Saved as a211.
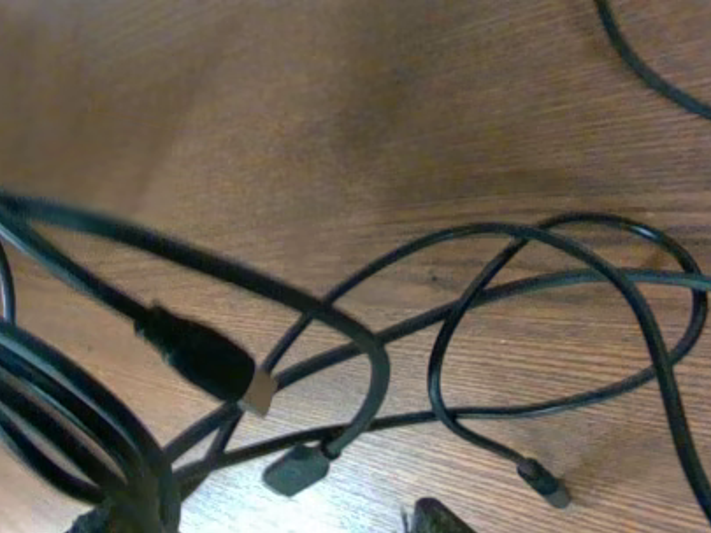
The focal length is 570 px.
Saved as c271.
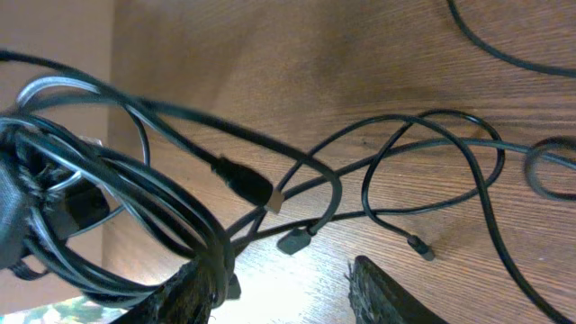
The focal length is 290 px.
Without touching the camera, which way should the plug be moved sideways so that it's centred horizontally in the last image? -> left
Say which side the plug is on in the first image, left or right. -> right
